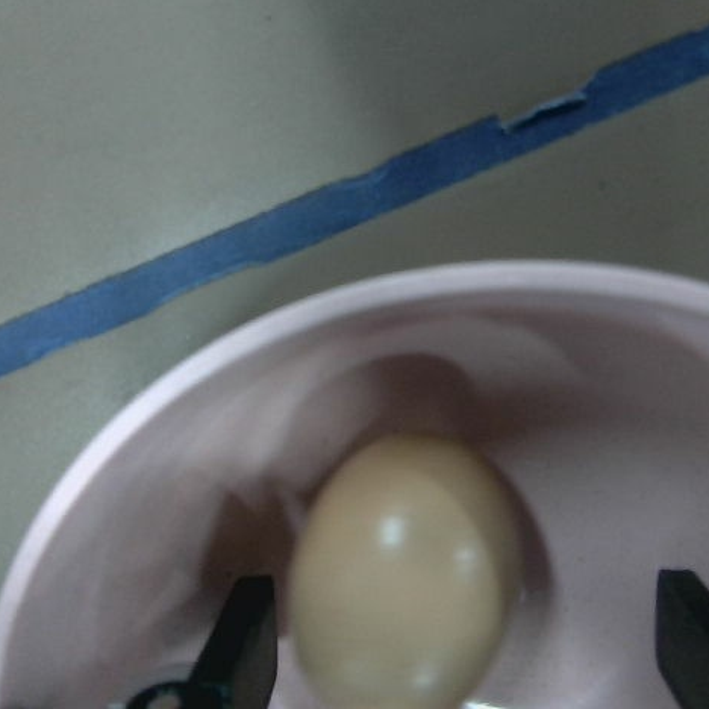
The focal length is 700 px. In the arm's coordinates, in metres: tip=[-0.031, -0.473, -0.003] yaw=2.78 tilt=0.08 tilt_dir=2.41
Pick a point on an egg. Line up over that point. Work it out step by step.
Egg: pixel (397, 574)
Going straight down, the gripper lands at: (463, 600)
Gap right in the image ≈ -0.015 m
Gap up in the image ≈ 0.014 m
Image right, in the arm's axes = (cos(yaw), sin(yaw)) = (cos(2.78), sin(2.78)) = (-0.935, 0.354)
Image up, in the arm's axes = (-sin(yaw), cos(yaw)) = (-0.354, -0.935)
Move = gap right × image right + gap up × image up = -0.015 × (-0.935, 0.354) + 0.014 × (-0.354, -0.935) = (0.009, -0.018) m
New position = tip + move = (-0.031, -0.473) + (0.009, -0.018) = (-0.022, -0.491) m
Distance to move = √(0.009² + (-0.018)²) = 0.02012 m
Lined up before the move (within 0.02 m)? 0.02012 ≥ 0.02, so no
